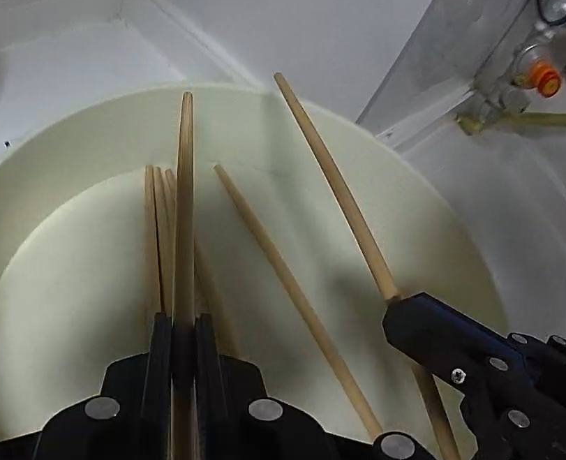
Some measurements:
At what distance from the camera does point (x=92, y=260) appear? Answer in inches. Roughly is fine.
8
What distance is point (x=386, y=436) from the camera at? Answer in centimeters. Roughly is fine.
7
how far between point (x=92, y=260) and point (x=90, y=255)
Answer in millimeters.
3
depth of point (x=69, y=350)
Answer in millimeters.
177
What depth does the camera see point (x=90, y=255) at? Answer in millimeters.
205
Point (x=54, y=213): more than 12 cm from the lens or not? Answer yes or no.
yes
